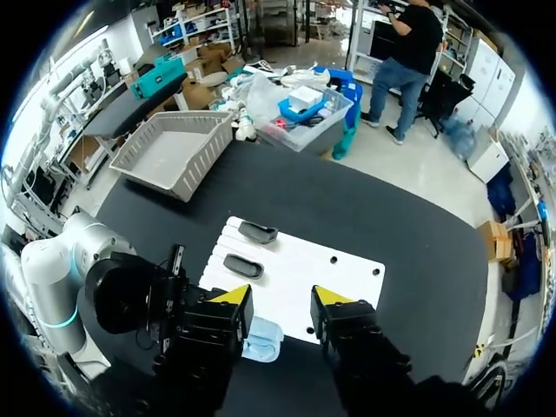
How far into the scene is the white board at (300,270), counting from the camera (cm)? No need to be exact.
roughly 29cm
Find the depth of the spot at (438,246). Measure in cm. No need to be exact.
roughly 30cm
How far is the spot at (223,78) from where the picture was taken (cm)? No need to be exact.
roughly 150cm
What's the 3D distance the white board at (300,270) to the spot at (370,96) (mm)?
roughly 2745mm
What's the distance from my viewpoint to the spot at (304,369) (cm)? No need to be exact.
roughly 22cm
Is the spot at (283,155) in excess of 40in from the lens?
no
